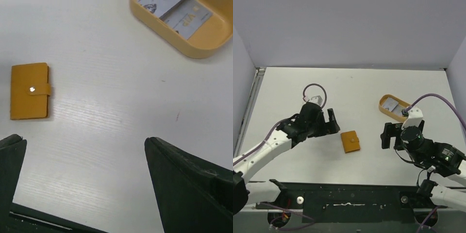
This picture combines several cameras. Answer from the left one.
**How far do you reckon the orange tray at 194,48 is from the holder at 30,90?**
28.8 centimetres

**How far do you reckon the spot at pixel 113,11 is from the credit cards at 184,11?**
13.0 centimetres

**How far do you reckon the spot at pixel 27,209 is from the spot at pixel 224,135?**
35.6 centimetres

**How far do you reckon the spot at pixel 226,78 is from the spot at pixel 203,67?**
4.2 centimetres

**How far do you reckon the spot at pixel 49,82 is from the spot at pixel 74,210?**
23.4 centimetres

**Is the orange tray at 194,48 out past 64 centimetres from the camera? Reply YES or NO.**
NO

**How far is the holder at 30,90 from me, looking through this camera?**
36.5 centimetres

